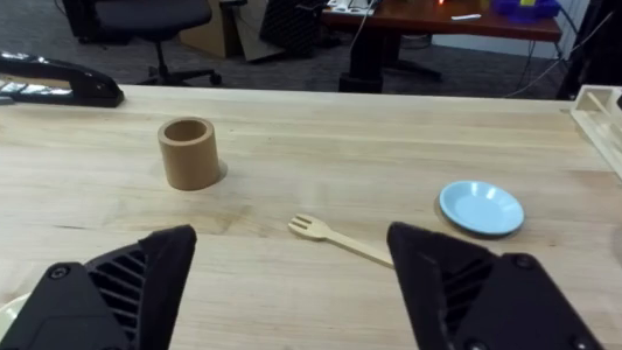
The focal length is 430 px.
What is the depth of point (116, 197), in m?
0.451
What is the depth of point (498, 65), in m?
2.721
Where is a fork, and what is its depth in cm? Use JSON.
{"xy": [308, 226], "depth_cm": 41.0}
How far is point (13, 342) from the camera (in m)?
0.113
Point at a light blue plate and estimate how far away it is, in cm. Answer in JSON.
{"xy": [479, 207], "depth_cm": 43.7}
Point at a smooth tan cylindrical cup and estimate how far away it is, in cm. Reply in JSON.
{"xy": [186, 132], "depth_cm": 46.5}
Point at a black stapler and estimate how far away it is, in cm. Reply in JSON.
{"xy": [46, 81], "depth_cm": 59.4}
